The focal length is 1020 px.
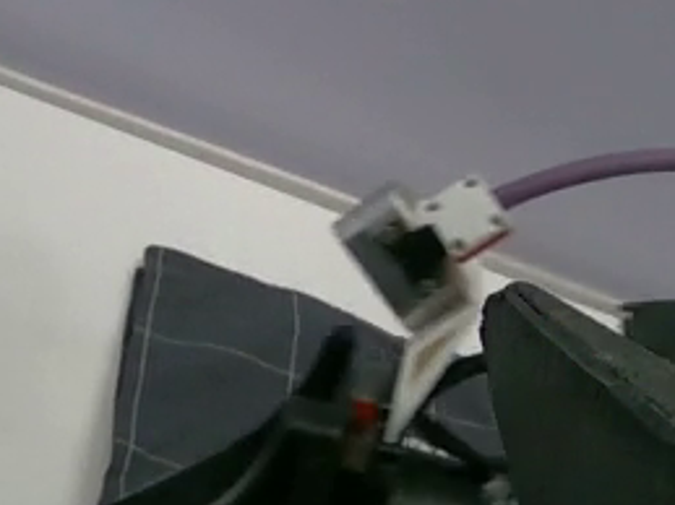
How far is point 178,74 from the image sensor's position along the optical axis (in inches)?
29.62

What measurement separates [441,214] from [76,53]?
50.6 centimetres

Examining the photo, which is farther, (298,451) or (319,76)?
(319,76)

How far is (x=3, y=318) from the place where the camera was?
565mm

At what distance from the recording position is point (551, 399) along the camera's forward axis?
0.416ft

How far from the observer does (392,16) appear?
72.4cm

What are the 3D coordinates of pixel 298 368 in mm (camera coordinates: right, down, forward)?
(-25, 71, 638)

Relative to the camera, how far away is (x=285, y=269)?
715 millimetres

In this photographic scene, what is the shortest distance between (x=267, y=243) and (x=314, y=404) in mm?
438

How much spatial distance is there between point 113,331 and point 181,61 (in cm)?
24.1

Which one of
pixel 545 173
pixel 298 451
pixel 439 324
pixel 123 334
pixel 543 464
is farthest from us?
pixel 545 173

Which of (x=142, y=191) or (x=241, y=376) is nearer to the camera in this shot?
(x=241, y=376)

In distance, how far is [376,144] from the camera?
2.628 feet

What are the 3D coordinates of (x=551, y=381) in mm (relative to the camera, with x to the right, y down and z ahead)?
(25, 15, 126)

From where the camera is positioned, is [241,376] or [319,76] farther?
[319,76]

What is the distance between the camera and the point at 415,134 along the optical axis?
0.796 m

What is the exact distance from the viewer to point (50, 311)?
0.585 meters

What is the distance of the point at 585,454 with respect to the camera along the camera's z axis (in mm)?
116

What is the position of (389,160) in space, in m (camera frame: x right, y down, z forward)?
(0.040, -0.074, 0.811)

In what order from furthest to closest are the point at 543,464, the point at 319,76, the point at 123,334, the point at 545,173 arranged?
the point at 545,173
the point at 319,76
the point at 123,334
the point at 543,464

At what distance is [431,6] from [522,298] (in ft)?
1.983

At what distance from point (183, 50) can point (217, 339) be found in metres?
0.235

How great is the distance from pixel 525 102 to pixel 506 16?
7.7cm
